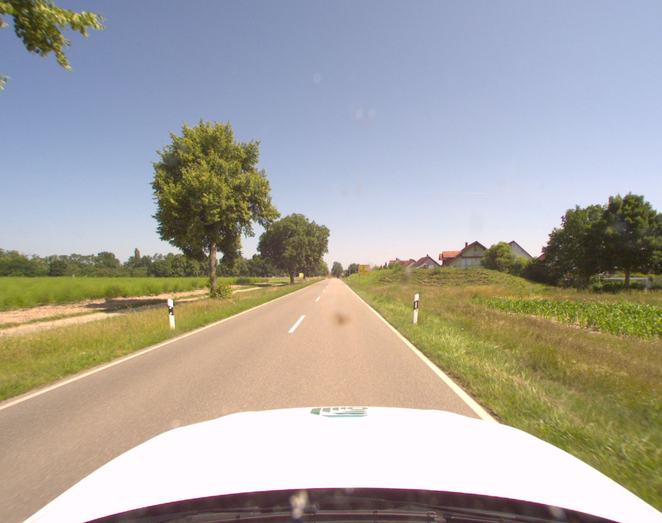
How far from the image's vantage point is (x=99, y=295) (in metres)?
25.0

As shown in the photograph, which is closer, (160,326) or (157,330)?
(160,326)

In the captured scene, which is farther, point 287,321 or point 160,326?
point 287,321

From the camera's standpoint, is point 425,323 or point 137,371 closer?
point 137,371

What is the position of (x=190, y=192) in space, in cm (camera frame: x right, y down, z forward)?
(-725, -349, 1842)

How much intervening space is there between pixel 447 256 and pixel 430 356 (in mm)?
70731

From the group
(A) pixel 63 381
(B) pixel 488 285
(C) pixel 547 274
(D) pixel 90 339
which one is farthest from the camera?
(C) pixel 547 274

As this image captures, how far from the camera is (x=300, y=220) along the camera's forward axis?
57.1m

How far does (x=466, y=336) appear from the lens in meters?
8.00

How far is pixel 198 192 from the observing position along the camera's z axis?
17722 millimetres

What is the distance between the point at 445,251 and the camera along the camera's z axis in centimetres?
7460

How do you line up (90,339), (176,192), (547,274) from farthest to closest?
(547,274) > (176,192) > (90,339)

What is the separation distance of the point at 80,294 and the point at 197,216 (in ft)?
35.2

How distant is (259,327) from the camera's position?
10.6m

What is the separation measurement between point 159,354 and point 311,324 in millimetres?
4721

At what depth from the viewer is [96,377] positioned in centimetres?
564

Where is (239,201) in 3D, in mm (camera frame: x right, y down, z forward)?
(-4951, -3183, 19141)

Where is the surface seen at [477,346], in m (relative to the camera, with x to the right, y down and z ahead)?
(2.96, 1.70, 7.05)

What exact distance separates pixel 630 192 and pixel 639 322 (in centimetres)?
3742

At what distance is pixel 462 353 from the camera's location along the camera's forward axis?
607 centimetres

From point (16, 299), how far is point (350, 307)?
58.9 ft

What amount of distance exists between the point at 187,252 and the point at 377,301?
41.9 feet

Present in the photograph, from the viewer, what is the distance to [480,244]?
70064 mm
